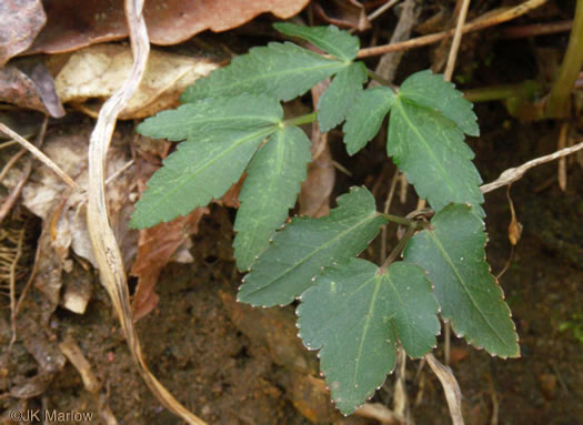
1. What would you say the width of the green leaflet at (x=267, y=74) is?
0.014 metres
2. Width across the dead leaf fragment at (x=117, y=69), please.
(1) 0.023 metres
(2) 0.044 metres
(1) 0.023 metres
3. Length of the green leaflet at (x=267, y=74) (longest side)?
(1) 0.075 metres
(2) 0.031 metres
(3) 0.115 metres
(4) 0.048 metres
(4) 0.048 metres
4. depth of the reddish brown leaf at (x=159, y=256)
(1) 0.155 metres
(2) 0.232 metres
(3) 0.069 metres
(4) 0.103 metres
(2) 0.232 metres
